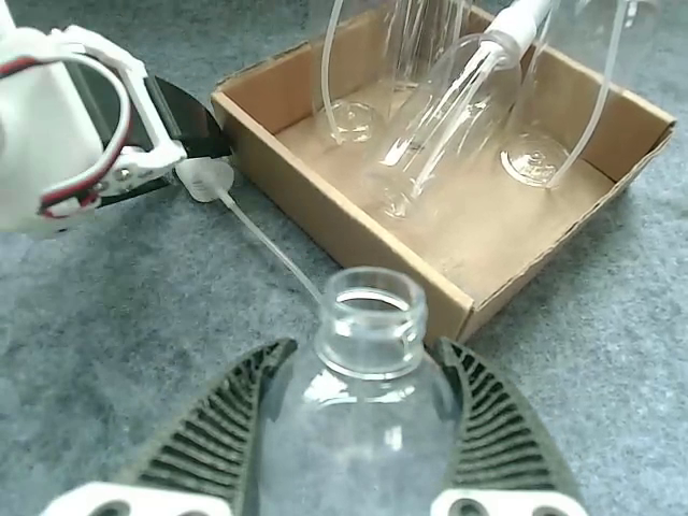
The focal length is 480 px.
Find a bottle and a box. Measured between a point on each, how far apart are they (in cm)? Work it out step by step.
Bottle: at (359, 409), depth ≈ 9.8 cm
Box: at (471, 262), depth ≈ 22.2 cm
Offset across the image ≈ 5.9 cm
Depth offset = 22.2 − 9.8 = 12.4 cm
Straight-line distance = √(offset across the image² + depth offset²) = √(5.9² + 12.4²) = 13.7 cm
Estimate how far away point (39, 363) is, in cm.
18.9
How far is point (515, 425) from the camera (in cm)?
9.1
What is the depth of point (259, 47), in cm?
31.1
